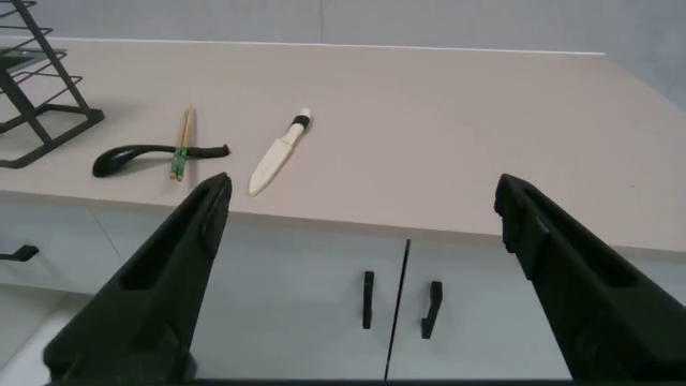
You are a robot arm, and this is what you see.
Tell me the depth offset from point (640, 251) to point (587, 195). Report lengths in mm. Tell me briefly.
How much farther point (587, 195) is than point (640, 251) from the camera: 59 millimetres.
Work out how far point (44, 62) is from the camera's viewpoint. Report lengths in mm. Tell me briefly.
Point (44, 62) is at a depth of 758 millimetres.
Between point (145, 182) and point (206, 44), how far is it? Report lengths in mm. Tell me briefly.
Point (145, 182) lies at a distance from point (206, 44) of about 591 millimetres.
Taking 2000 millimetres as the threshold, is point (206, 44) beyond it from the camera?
No
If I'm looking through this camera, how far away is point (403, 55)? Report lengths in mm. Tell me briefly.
The distance between the lens and point (403, 55) is 802 millimetres.
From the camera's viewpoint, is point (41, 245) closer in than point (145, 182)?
No
